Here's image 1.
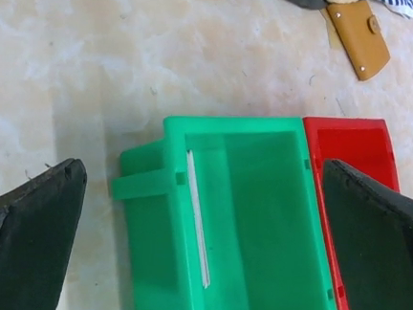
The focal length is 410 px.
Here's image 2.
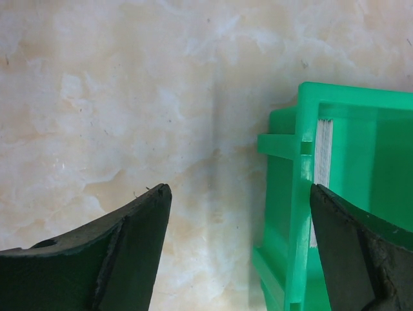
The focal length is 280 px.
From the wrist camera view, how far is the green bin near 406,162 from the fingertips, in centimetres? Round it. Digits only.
14

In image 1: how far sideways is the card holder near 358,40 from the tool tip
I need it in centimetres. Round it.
19 to the right

